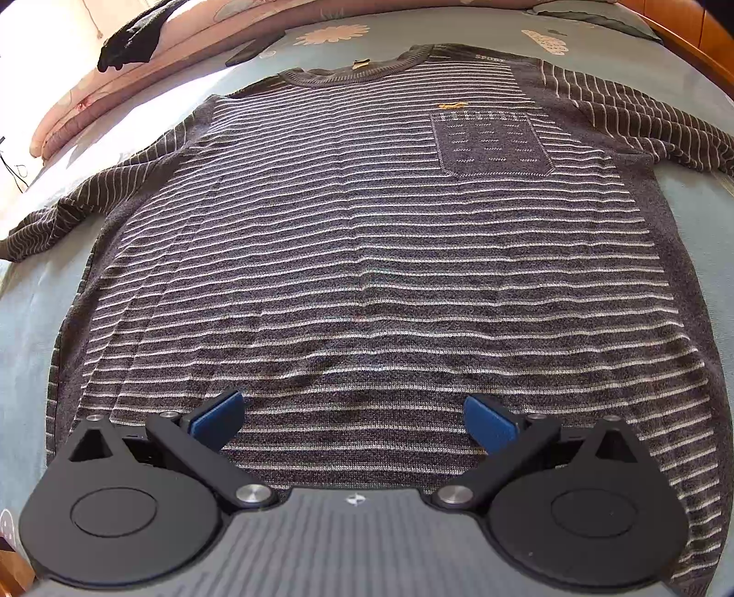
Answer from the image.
Please report the distance between the lens and the surface at [68, 267]. In inches, please. 11.5 inches from the camera.
Range to the surface at [238, 272]? In inches, please. It's roughly 8.8 inches from the lens.
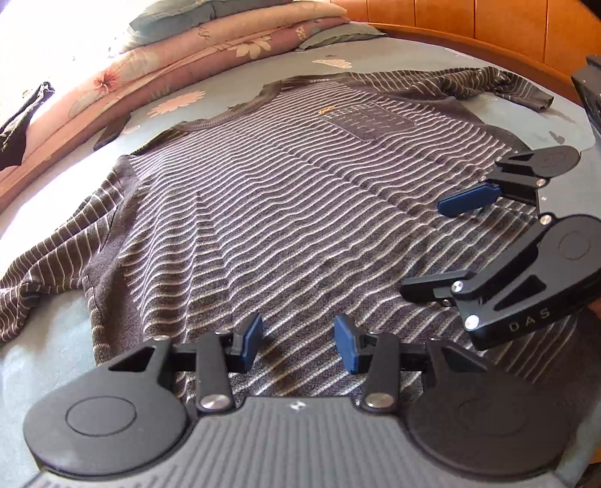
Please report the distance between the lens and the surface at [139, 71]. In inches, please. 23.0 inches from the camera.
Range to the surface at [509, 210]? In inches, please. It's roughly 7.7 inches from the lens.
